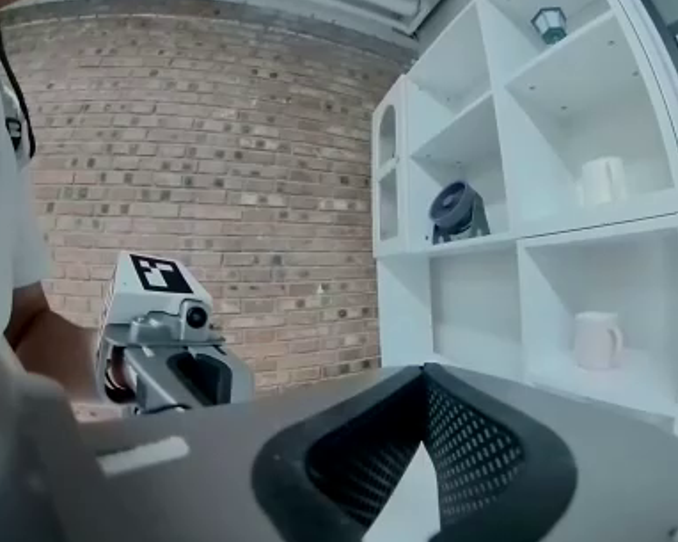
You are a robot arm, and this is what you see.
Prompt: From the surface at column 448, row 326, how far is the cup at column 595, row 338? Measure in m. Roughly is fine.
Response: 0.75 meters

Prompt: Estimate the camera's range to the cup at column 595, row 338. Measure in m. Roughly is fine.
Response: 0.32 meters

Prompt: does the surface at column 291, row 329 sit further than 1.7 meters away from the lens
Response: no

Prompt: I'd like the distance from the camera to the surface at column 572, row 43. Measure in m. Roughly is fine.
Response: 0.23 meters

